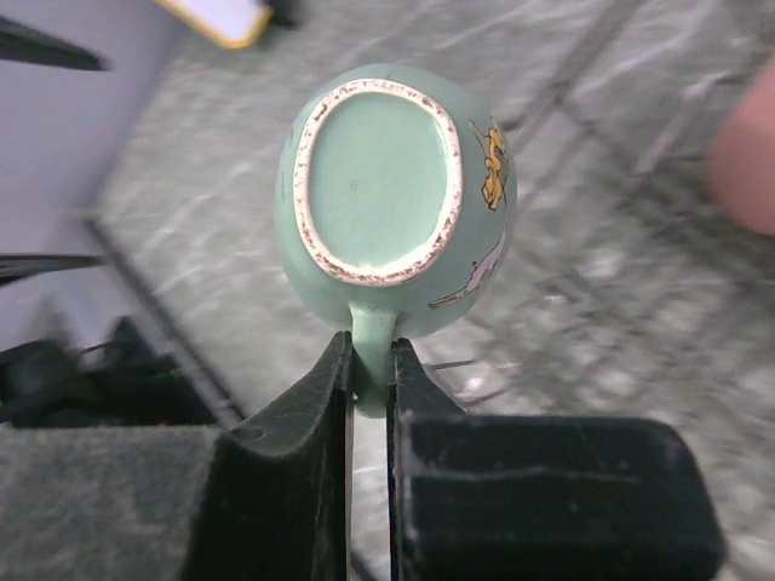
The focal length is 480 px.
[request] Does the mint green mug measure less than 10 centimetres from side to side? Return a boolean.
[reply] true
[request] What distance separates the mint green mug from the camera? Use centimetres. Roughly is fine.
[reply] 12
